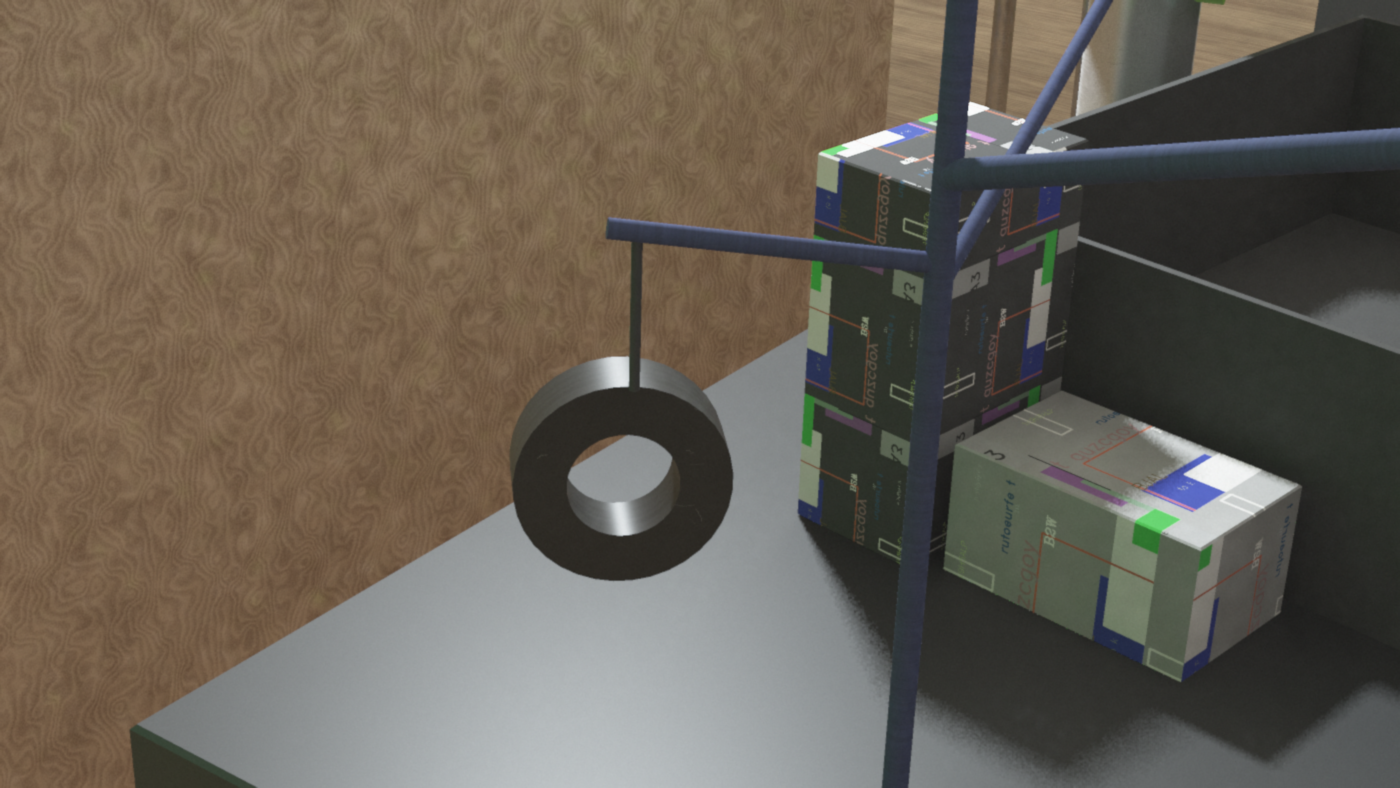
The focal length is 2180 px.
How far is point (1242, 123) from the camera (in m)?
1.161
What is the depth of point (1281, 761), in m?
0.784
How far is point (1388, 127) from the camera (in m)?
1.229
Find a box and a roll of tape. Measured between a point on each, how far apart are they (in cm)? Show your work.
Box: at (884, 314), depth ≈ 86.3 cm
Roll of tape: at (639, 523), depth ≈ 62.3 cm
Gap in the image plane ≈ 11.3 cm
Depth gap = 86.3 - 62.3 = 24.0 cm
Total distance = √(gap in the image plane² + depth gap²) = √(11.3² + 24.0²) = 26.5 cm
